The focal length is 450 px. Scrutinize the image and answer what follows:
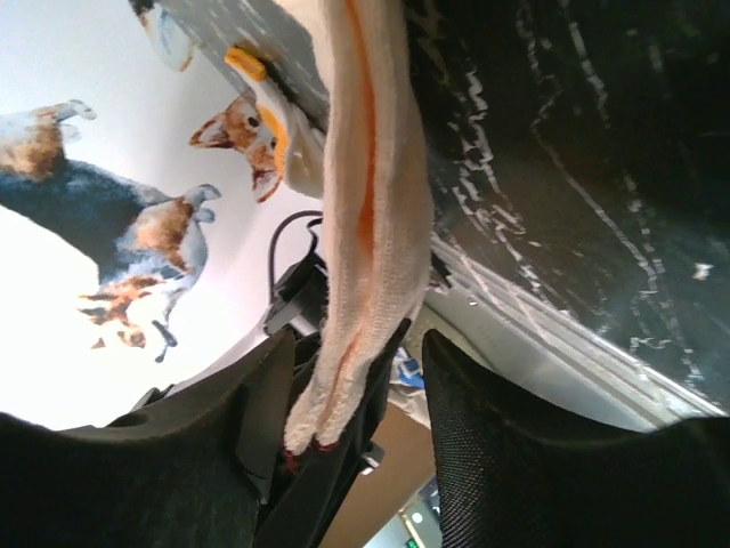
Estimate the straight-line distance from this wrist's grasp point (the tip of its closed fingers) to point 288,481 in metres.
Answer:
0.072

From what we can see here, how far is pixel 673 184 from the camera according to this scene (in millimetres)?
94

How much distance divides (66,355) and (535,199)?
0.770 metres

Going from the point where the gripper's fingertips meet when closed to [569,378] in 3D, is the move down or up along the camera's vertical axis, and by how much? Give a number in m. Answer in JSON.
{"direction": "down", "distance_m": 0.056}

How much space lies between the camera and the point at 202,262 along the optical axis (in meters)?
0.728

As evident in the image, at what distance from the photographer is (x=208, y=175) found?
0.680m

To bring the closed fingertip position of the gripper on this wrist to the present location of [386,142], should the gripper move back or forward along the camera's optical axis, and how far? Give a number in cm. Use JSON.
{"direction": "back", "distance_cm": 4.2}

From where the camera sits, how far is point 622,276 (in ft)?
0.483

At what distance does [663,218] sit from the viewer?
10.6 centimetres

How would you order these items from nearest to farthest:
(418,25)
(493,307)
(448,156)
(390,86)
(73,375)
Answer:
(390,86)
(418,25)
(448,156)
(493,307)
(73,375)

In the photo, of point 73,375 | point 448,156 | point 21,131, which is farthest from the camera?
point 73,375

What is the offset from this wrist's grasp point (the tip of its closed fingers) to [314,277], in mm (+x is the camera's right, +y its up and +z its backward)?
(-47, 20, -283)

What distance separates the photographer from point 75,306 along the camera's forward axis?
673mm

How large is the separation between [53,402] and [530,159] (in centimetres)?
83.3

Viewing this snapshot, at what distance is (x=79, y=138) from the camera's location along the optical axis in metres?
0.596

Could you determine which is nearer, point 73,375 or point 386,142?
point 386,142

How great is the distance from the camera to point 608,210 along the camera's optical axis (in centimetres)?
12.2

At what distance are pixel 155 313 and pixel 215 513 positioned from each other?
73.0cm

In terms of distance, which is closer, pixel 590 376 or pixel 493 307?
pixel 590 376

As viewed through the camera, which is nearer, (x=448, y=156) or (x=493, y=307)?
(x=448, y=156)

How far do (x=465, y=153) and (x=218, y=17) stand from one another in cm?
25.5

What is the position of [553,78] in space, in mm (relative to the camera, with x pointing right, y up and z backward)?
(41, 44, -98)

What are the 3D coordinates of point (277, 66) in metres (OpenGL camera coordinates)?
(-0.059, 0.143, -0.300)

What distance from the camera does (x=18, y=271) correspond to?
62.5 centimetres

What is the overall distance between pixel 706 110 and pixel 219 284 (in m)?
0.745

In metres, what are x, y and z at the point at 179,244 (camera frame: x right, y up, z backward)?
(-0.293, 0.054, -0.702)

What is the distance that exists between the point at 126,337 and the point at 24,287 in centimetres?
15.7
